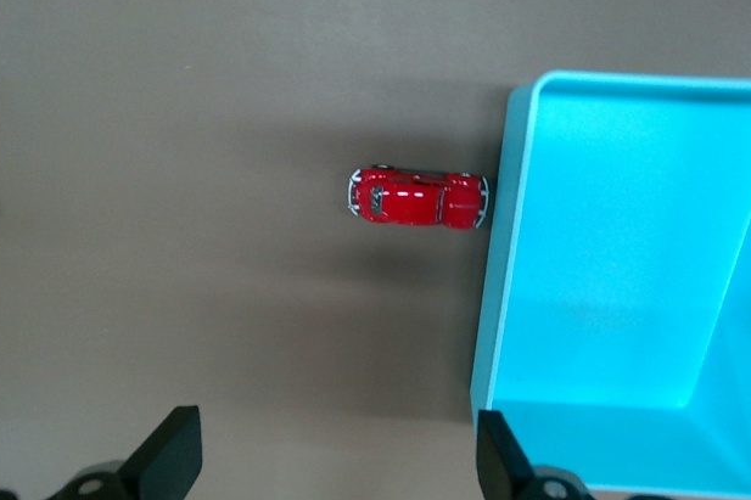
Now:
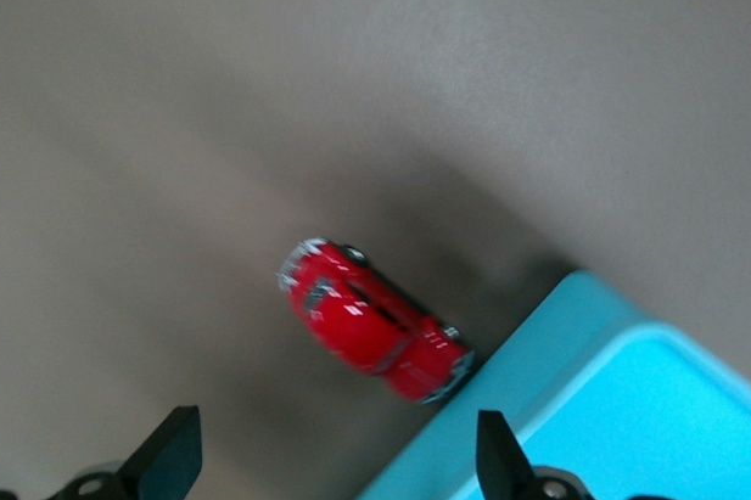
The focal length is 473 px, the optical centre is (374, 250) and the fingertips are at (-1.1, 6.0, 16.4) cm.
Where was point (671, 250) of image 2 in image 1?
[556, 40]
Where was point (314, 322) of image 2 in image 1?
[385, 217]
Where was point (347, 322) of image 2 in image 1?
[403, 203]
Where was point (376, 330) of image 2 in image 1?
[422, 196]
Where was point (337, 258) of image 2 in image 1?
[373, 173]
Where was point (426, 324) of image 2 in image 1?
[449, 177]
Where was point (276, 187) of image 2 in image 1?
[313, 159]
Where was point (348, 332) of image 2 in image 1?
[407, 208]
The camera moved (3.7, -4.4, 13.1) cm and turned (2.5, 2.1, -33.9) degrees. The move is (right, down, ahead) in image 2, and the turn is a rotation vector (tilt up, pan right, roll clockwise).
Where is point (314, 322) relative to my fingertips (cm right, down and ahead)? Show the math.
Match in image 1: (385, 217)
Lens distortion: small
Without the rotation = (385, 217) rotated by (-2.5, -2.1, 33.9) degrees = (379, 243)
Disparity in y = 243 - 322 = -79 px
Pixels from centre = 243 - 250 = -7 px
Depth = (focal length · move down - pixels from centre · move ahead) / disparity = (473 · (-4.4) - (-7) · 13.1) / (-79) = (-2081.2 - (-91.7)) / (-79) = -1989.5 / (-79) = 25.2 cm
Right of the camera = (x - centre x) · depth / focal length = (314 - 374) · 25.2 / 473 = -3.2 cm
Down from the camera = (y - centre y) · depth / focal length = (322 - 250) · 25.2 / 473 = 3.8 cm
From the fingertips = (right, down, depth) - fingertips = (-3.2, 3.8, 25.2) - (-1.1, 6.0, 16.4) = (-2.1, -2.2, 8.8) cm
If I closed now, would that point be between the fingertips? no
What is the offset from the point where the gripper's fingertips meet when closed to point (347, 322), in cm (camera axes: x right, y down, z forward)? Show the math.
Match in image 1: (403, 203)
Lens distortion: small
Without the rotation = (403, 203) rotated by (-2.5, -2.1, 33.9) degrees = (402, 242)
Disparity in y = 242 - 322 = -80 px
Pixels from centre = 242 - 250 = -8 px
Depth = (focal length · move down - pixels from centre · move ahead) / disparity = (473 · (-4.4) - (-8) · 13.1) / (-80) = (-2081.2 - (-104.8)) / (-80) = -1976.4 / (-80) = 24.7 cm
Right of the camera = (x - centre x) · depth / focal length = (347 - 374) · 24.7 / 473 = -1.4 cm
Down from the camera = (y - centre y) · depth / focal length = (322 - 250) · 24.7 / 473 = 3.8 cm
From the fingertips = (right, down, depth) - fingertips = (-1.4, 3.8, 24.7) - (-1.1, 6.0, 16.4) = (-0.3, -2.2, 8.3) cm
If I closed now, would that point be between the fingertips? no
